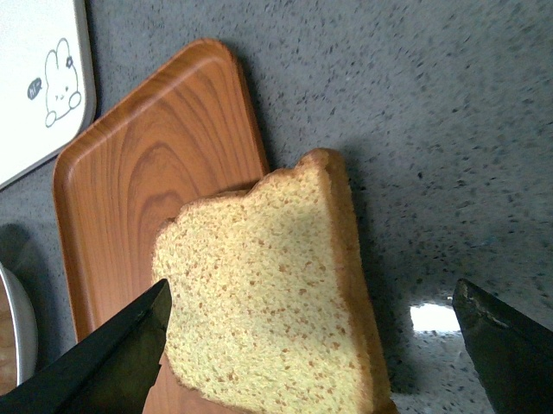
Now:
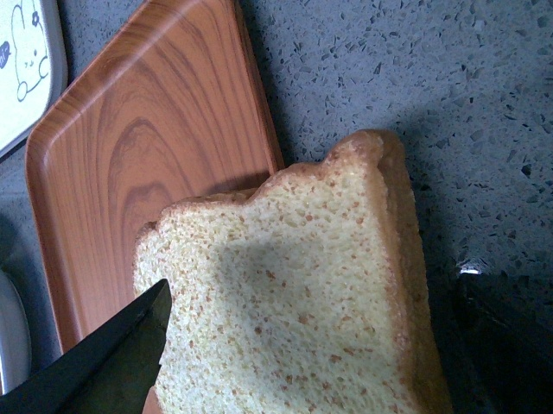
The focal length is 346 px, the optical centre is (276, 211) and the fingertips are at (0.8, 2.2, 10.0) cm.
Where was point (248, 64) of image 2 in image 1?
[246, 104]
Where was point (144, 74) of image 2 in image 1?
[164, 109]
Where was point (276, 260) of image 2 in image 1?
[265, 231]
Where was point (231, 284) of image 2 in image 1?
[233, 253]
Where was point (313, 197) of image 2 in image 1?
[288, 188]
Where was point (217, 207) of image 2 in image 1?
[225, 200]
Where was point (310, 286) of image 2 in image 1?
[286, 245]
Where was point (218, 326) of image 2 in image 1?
[222, 286]
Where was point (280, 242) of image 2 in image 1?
[267, 220]
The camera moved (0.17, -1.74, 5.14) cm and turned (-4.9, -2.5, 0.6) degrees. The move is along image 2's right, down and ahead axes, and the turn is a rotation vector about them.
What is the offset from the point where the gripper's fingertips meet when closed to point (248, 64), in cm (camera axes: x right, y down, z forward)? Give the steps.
In image 1: (246, 104)
Lens distortion: small, but the point shifts too little to triangulate reliably
Depth by eye ≈ 12.3 cm
Right of the camera = (x - centre x) × depth / focal length = (248 - 276) × 12.3 / 346 = -1.0 cm
Down from the camera = (y - centre y) × depth / focal length = (64 - 211) × 12.3 / 346 = -5.2 cm
Offset = (right, down, depth) - fingertips = (-1.0, -5.2, 12.3) - (0.8, 2.2, 10.0) = (-1.8, -7.4, 2.3) cm
Between the fingers? no
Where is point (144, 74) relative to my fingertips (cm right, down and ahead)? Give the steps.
In image 1: (164, 109)
Lens distortion: small
With the camera's turn undone = (164, 109) rotated by (4.9, 2.5, -0.6) degrees = (176, 79)
Shift in x = 176 - 144 = 32 px
Pixels from centre = 176 - 276 = -100 px
Depth = (focal length × move right - pixels from centre × move ahead) / shift = (346 × 0.17 - (-100) × 5.14) / 32 = (58.82 - (-514)) / 32 = 572.82 / 32 = 17.9 cm
Right of the camera = (x - centre x) × depth / focal length = (144 - 276) × 17.9 / 346 = -6.8 cm
Down from the camera = (y - centre y) × depth / focal length = (74 - 211) × 17.9 / 346 = -7.1 cm
Offset = (right, down, depth) - fingertips = (-6.8, -7.1, 17.9) - (0.8, 2.2, 10.0) = (-7.6, -9.3, 7.9) cm
Between the fingers? no
